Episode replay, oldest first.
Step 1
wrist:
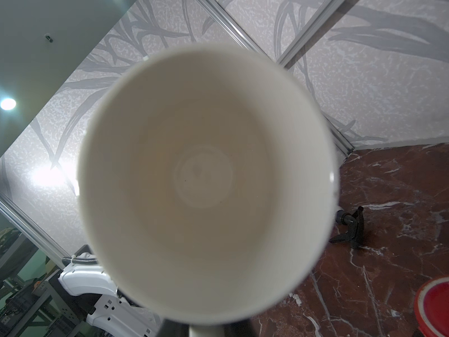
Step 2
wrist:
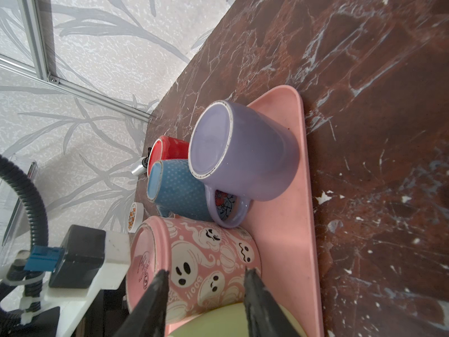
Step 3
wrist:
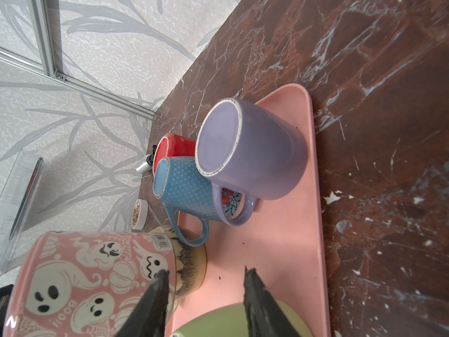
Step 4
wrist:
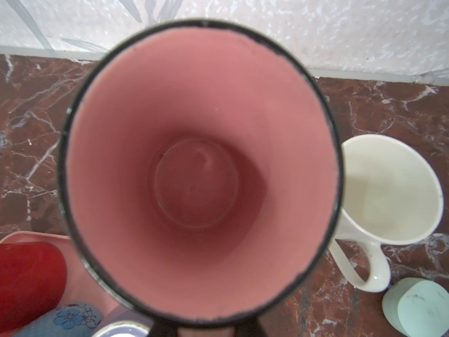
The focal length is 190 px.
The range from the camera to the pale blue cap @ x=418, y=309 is 8.2 in.
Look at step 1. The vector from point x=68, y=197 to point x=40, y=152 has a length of 7.3 in.
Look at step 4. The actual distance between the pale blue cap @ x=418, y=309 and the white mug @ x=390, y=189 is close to 4.6 in.
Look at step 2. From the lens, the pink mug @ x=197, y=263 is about 6.3 in away.
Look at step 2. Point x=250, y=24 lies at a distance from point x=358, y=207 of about 12.7 in.
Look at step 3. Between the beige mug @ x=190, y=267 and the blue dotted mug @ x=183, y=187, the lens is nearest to the blue dotted mug.
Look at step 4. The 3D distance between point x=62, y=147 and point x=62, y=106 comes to 13.2 in.
